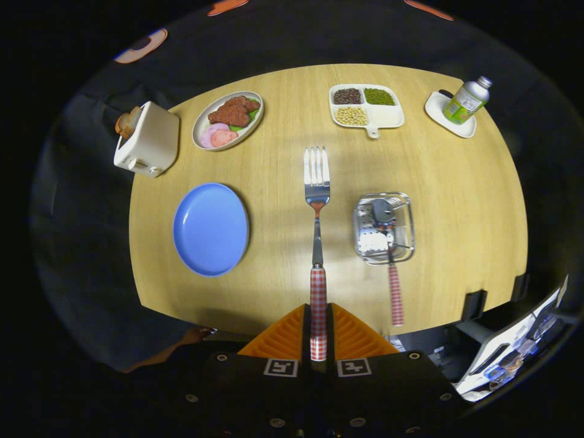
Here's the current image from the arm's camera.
Can you tell me whether the blue plate located at (210,229) or the fork located at (317,201) is closer to the camera?
Answer: fork
What's the z-distance of the spot at pixel (387,93) from the camera? Measure in centimeters. Round it. Just the number.
Answer: 33
How far away does the spot at pixel (292,272) sit from the point where this was shot? Measure in centimeters. Round it. Just the number.
Answer: 35
farther from camera: the spot at pixel (205,295) or the spot at pixel (415,144)?
Answer: spot at pixel (205,295)
camera to the spot at pixel (236,252) distance pls
Measure in centimeters. Round it. Just the number.
Answer: 37
